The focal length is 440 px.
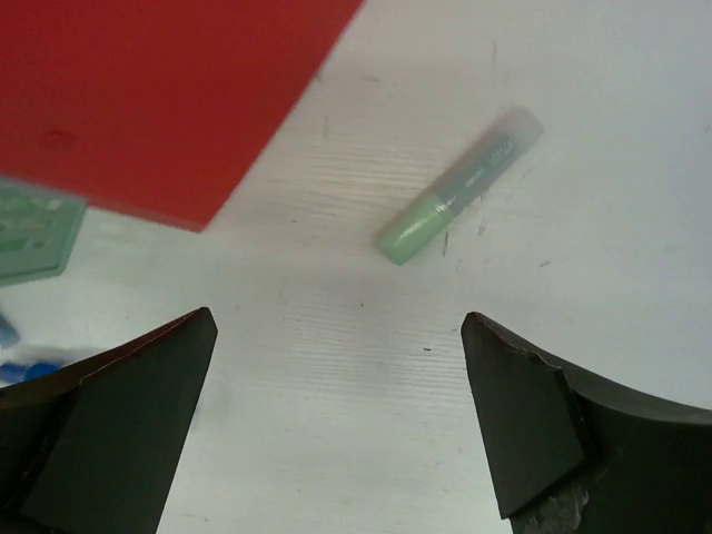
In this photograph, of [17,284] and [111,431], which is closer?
[111,431]

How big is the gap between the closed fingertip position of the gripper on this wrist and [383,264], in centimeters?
13.0

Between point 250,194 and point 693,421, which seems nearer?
point 693,421

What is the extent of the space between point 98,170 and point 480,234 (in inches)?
8.11

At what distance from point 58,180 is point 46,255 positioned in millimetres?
121

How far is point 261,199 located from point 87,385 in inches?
7.97

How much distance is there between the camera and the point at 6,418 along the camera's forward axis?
0.062 m

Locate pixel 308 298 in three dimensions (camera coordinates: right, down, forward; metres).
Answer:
(-0.031, 0.016, 0.281)

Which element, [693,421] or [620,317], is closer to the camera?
[693,421]

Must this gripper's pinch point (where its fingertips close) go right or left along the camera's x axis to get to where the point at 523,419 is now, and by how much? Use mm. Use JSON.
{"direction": "right", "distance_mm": 45}

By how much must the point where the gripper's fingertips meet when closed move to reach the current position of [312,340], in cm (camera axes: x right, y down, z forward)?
(-2.3, 2.7, 13.6)

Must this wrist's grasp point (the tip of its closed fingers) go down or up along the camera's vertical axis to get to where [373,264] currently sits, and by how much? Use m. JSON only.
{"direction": "up", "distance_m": 0.023}

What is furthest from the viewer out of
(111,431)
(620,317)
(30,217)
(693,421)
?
(620,317)

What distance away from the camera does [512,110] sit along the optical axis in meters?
0.258

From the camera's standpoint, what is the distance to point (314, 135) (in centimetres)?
26.6

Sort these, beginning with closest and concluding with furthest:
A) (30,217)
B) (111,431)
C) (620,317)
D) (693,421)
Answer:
(693,421), (111,431), (30,217), (620,317)

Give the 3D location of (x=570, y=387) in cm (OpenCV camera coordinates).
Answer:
(4.2, 2.2, 8.4)

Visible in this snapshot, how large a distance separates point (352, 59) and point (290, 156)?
0.068 metres

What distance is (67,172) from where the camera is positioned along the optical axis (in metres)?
0.174

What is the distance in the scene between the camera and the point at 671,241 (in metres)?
0.264

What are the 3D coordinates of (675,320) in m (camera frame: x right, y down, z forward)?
(0.200, 0.030, 0.270)

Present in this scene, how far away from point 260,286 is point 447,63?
17.8 centimetres

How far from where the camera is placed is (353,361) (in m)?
0.285

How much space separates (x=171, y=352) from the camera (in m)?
0.118

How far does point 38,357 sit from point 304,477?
202mm

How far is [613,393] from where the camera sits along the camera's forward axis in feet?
0.268

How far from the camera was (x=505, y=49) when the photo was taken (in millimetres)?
253
